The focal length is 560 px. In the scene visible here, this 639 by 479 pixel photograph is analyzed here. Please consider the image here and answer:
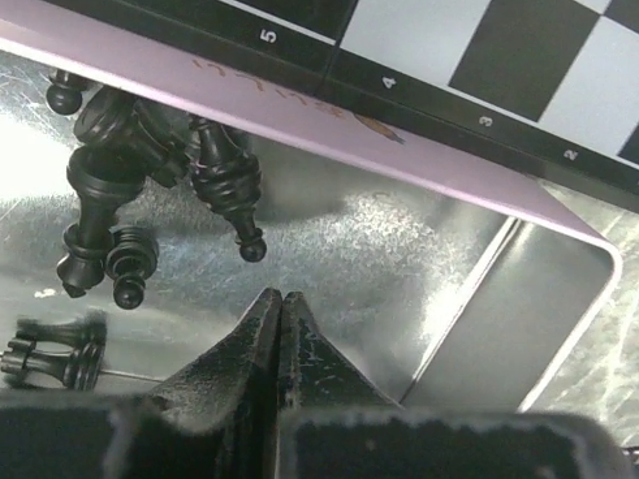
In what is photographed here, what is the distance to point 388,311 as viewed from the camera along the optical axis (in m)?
0.204

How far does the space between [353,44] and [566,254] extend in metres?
0.087

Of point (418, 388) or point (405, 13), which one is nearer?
point (405, 13)

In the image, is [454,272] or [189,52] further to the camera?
[454,272]

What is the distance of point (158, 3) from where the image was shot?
4.88 inches

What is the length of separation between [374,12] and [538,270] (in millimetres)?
95

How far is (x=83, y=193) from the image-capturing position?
0.137 m

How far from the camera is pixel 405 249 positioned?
0.625 ft

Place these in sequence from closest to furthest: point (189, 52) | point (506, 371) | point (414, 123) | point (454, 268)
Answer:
point (189, 52) < point (414, 123) < point (506, 371) < point (454, 268)

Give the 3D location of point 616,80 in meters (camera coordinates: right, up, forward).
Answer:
(0.083, 0.045, 0.158)

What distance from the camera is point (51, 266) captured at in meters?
0.166

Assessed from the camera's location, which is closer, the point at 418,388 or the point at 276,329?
the point at 276,329

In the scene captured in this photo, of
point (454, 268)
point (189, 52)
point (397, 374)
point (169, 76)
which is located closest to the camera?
point (169, 76)

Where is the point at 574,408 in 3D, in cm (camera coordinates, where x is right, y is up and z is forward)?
(11.7, -7.7, 26.0)

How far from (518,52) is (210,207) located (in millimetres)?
93

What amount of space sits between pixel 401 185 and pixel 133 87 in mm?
98

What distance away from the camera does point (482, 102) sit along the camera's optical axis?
0.153 m

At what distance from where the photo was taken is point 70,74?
5.05 inches

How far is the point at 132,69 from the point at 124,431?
88 mm

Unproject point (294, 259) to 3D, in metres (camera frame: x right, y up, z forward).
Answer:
(-0.008, -0.007, 0.184)

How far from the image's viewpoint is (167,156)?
14.5cm

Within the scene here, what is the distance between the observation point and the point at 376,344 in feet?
0.691
